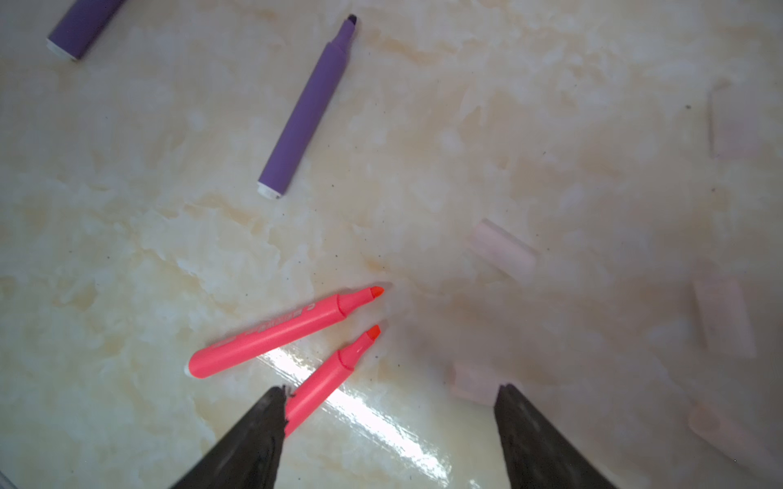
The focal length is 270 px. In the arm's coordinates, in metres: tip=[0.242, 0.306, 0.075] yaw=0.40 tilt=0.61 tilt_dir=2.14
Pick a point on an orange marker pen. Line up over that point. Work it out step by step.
Orange marker pen: pixel (316, 316)
Spot straight below the gripper: (400, 353)
Gap right in the image ~ -0.047 m
Gap up in the image ~ 0.021 m
Image right, in the arm's axes = (cos(yaw), sin(yaw)) = (cos(0.40), sin(0.40)) = (0.921, 0.389)
Image up, in the arm's axes = (-sin(yaw), cos(yaw)) = (-0.389, 0.921)
Move = gap right * image right + gap up * image up = -0.047 * (0.921, 0.389) + 0.021 * (-0.389, 0.921) = (-0.051, 0.001) m
New position = tip + move = (0.242, 0.306) + (-0.051, 0.001) = (0.191, 0.307) m
Length of the move = sqrt((-0.051)**2 + 0.001**2) = 0.051 m
Lined up to begin with (within 0.02 m)? 0.051 >= 0.02, so no
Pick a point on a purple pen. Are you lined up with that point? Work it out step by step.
Purple pen: pixel (275, 177)
Spot straight below the gripper: (400, 353)
Gap right in the image ~ -0.074 m
Gap up in the image ~ 0.099 m
Image right, in the arm's axes = (cos(yaw), sin(yaw)) = (cos(0.40), sin(0.40)) = (0.921, 0.389)
Image up, in the arm's axes = (-sin(yaw), cos(yaw)) = (-0.389, 0.921)
Move = gap right * image right + gap up * image up = -0.074 * (0.921, 0.389) + 0.099 * (-0.389, 0.921) = (-0.107, 0.062) m
New position = tip + move = (0.242, 0.306) + (-0.107, 0.062) = (0.135, 0.368) m
Length of the move = sqrt((-0.107)**2 + 0.062**2) = 0.124 m
Lined up (within 0.02 m)? 0.124 >= 0.02, so no
